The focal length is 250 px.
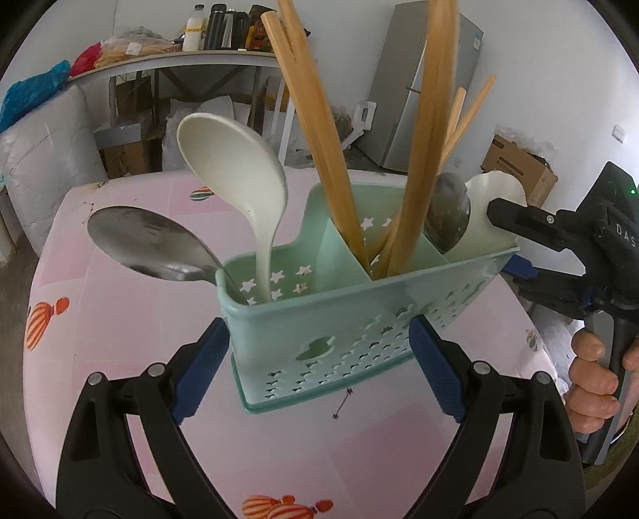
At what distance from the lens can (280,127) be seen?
5.149 ft

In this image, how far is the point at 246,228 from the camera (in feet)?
0.963

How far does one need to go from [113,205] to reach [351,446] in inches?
16.26

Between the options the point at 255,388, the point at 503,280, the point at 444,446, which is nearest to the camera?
the point at 255,388

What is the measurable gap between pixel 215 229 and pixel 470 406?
29.6cm

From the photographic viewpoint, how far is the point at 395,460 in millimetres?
135

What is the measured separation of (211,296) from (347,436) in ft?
0.557

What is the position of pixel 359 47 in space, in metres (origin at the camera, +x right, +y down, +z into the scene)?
(0.337, -1.821, 1.563)

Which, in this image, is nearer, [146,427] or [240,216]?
[146,427]

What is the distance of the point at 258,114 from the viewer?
143.3cm

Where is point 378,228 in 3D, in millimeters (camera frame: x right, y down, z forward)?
(35, -16, 149)

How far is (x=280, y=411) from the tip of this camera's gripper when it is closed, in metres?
0.089

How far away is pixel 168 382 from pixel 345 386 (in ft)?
0.466

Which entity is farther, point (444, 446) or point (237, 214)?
point (237, 214)

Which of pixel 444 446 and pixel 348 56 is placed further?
pixel 348 56

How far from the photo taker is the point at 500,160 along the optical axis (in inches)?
47.14

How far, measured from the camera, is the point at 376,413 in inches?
6.53

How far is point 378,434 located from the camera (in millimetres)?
152

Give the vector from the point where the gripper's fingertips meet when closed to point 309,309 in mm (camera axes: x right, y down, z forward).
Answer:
(-3, -19, -61)

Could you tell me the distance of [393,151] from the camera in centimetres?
181.1

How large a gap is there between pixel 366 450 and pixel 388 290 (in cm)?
14.9

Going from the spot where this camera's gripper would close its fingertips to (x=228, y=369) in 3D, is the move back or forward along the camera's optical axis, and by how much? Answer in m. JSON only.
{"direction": "forward", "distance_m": 0.037}

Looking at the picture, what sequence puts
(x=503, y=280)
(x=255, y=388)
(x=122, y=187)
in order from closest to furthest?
(x=255, y=388) → (x=122, y=187) → (x=503, y=280)

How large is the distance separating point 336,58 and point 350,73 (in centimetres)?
19.2

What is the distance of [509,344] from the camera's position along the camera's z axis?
246mm

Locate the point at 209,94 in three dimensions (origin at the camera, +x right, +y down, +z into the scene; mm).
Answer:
(-804, -1155, 1364)

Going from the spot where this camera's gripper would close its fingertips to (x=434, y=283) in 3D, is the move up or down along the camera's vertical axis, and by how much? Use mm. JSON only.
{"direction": "up", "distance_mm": 22}
